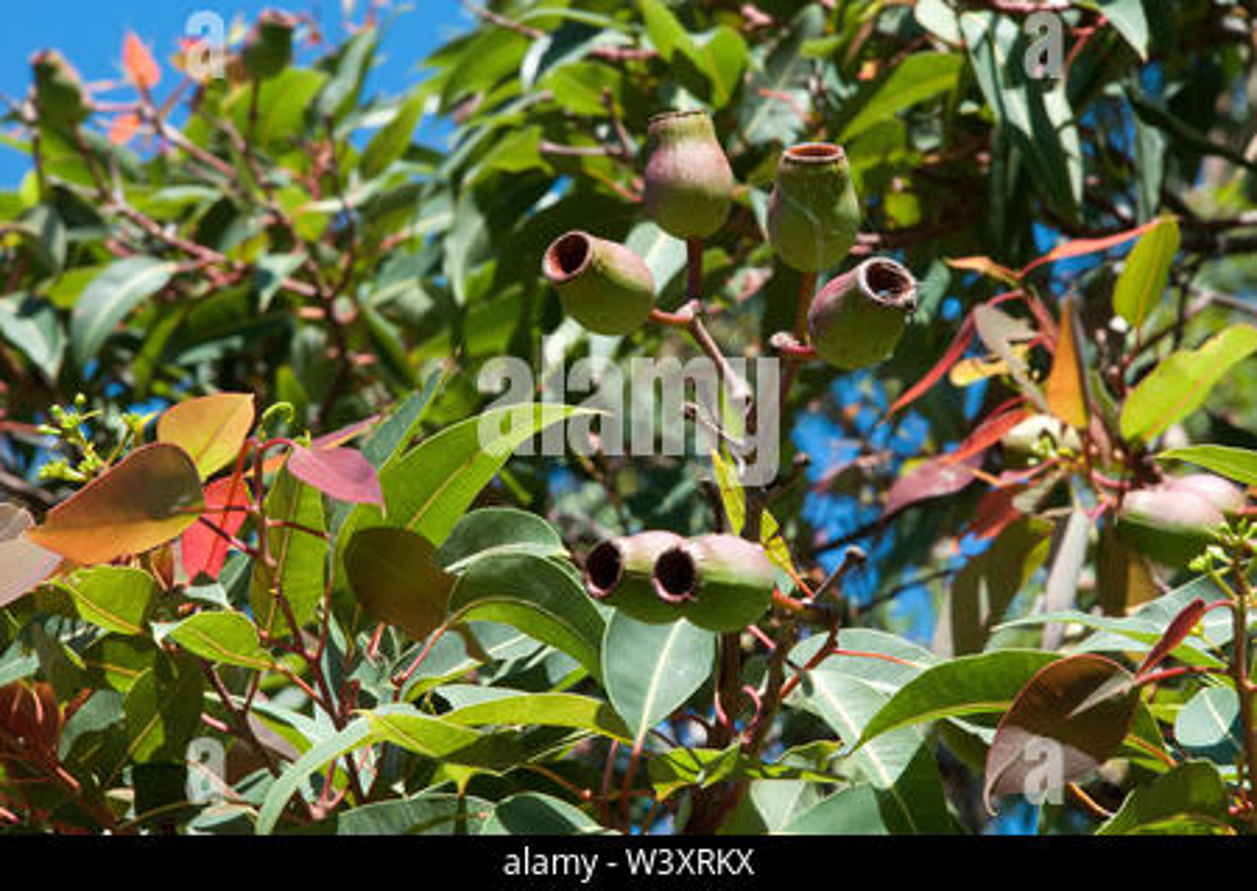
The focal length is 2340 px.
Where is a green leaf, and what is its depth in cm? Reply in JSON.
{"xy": [451, 470], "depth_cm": 62.9}
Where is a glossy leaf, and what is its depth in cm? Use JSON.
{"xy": [127, 506], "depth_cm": 57.5}
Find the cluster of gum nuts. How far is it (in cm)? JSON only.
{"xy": [632, 297], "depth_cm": 57.4}
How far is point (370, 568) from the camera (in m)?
0.617
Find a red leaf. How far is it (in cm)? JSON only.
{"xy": [948, 356], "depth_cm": 78.5}
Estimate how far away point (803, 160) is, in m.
0.572
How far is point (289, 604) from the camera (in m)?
0.632
